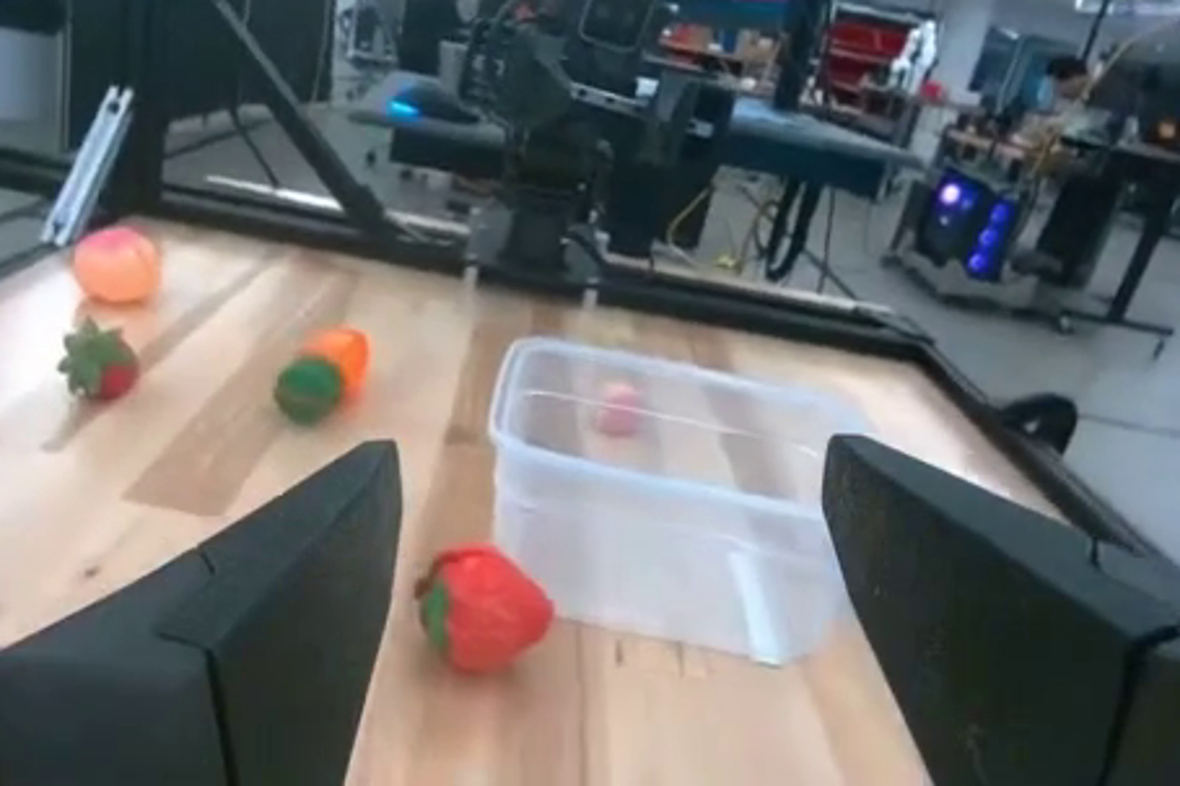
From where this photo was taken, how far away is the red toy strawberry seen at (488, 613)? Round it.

The red toy strawberry seen at (488, 613) has a depth from the camera of 0.31 m.

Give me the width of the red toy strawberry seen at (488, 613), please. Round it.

The red toy strawberry seen at (488, 613) has a width of 0.05 m.

